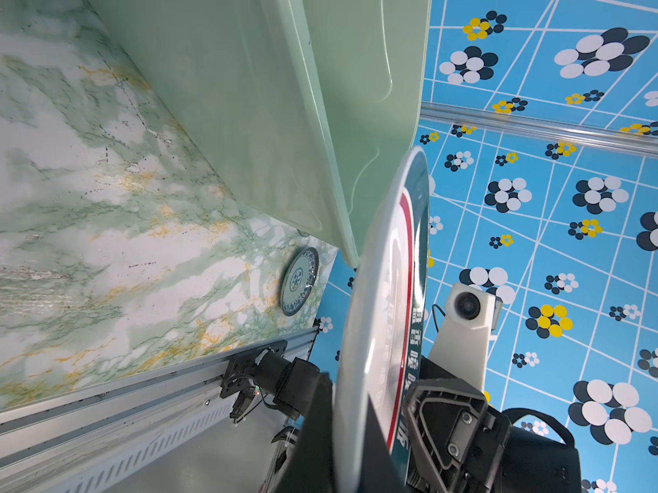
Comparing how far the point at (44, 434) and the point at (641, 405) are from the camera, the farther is the point at (641, 405).
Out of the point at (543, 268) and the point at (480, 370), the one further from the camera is the point at (543, 268).
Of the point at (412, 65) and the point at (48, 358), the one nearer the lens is the point at (48, 358).
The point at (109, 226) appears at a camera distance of 26 cm.
